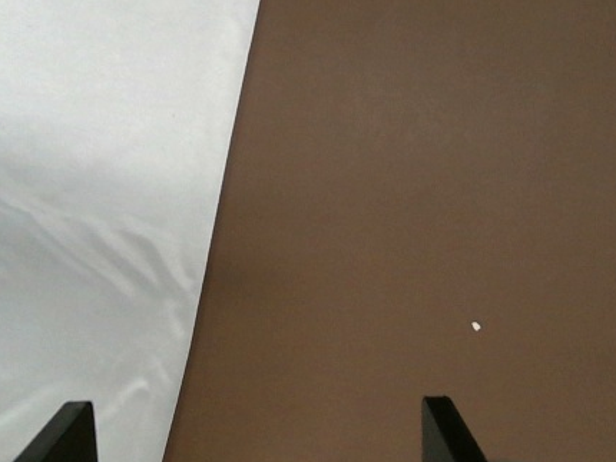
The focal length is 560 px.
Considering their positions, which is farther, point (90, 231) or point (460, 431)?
point (90, 231)

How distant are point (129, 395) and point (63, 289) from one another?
0.136 metres

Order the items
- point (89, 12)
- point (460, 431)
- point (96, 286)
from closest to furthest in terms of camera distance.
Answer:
point (460, 431)
point (89, 12)
point (96, 286)

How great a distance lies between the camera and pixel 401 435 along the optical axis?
0.629 meters

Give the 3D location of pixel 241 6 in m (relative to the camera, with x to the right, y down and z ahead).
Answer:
(-0.068, -0.229, 0.551)

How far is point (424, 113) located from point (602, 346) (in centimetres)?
32.5

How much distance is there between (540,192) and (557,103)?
0.094m

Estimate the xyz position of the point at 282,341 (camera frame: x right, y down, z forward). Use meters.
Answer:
(-0.027, 0.119, 0.609)

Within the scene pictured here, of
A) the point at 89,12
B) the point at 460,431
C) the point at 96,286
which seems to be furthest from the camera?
the point at 96,286

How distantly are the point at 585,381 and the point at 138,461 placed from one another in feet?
1.655

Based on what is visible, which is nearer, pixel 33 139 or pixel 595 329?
pixel 33 139

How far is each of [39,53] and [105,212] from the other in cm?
17.6

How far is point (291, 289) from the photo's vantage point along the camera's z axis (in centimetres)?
60.0

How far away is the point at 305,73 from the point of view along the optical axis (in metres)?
0.565

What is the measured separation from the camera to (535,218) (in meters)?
0.595

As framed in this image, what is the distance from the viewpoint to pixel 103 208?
580mm

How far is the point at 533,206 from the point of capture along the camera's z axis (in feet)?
1.945

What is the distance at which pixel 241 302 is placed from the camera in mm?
601

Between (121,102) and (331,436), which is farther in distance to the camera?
(331,436)

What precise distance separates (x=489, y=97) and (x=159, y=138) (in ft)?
1.134

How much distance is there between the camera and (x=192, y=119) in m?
0.568

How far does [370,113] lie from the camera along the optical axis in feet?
1.881

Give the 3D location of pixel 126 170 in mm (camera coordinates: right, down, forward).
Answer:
(-190, -63, 575)
